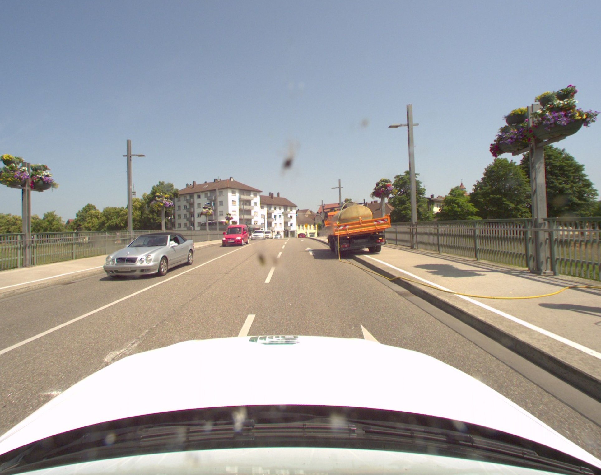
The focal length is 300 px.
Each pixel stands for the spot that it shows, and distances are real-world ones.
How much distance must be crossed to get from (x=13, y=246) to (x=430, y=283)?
1366 cm

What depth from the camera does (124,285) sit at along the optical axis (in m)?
7.83

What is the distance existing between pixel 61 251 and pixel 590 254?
17.1 m

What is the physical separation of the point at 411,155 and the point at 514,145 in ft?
23.4

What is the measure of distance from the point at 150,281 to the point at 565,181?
71724 mm

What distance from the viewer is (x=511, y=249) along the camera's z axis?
8832 millimetres

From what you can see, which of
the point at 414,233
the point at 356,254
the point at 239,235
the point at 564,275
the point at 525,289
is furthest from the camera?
the point at 239,235

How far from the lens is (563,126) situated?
22.5ft

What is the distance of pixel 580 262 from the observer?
6826mm

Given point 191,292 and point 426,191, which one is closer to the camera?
point 191,292

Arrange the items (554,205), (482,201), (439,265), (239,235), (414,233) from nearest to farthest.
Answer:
(439,265) < (414,233) < (239,235) < (554,205) < (482,201)

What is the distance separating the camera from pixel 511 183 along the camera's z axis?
198 ft

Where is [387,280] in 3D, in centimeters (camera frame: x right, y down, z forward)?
(222, 109, 831)

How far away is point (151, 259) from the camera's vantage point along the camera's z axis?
9.10m

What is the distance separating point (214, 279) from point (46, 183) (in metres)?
8.86

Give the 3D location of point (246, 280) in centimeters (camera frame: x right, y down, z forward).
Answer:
(-154, 115, 822)

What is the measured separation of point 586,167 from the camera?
193 ft

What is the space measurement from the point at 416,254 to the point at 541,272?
4971mm

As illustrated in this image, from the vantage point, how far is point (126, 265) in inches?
352

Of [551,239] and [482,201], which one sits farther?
[482,201]

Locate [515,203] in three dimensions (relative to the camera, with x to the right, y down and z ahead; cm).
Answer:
(3815, -622, 5863)

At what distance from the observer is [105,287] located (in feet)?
24.6

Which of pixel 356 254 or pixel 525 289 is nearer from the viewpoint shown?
pixel 525 289
